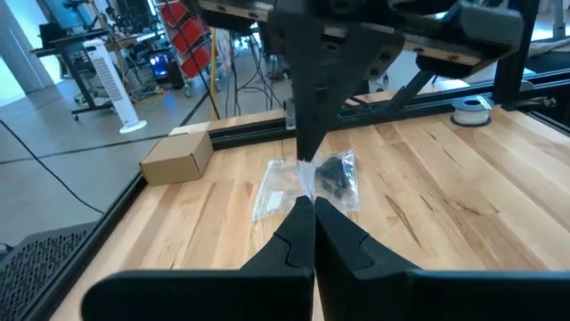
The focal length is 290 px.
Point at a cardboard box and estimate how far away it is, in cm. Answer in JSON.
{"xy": [175, 161], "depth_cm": 51.8}
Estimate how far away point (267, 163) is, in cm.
53.7
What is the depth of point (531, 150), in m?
0.43
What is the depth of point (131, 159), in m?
2.48
